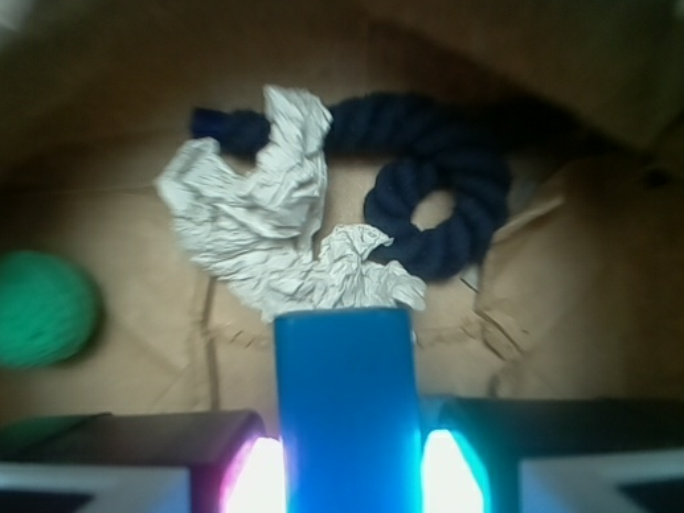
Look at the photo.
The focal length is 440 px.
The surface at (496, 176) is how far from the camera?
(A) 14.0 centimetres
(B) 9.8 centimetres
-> A
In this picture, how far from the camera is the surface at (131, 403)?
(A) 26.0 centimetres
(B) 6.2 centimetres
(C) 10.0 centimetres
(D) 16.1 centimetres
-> D
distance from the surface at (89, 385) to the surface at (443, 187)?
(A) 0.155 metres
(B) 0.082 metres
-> A
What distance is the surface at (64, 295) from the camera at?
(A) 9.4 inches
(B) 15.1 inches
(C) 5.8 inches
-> C
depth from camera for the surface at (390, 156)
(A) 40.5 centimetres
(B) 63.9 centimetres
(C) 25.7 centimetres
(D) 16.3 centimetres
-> D
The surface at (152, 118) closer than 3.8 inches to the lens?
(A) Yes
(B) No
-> B
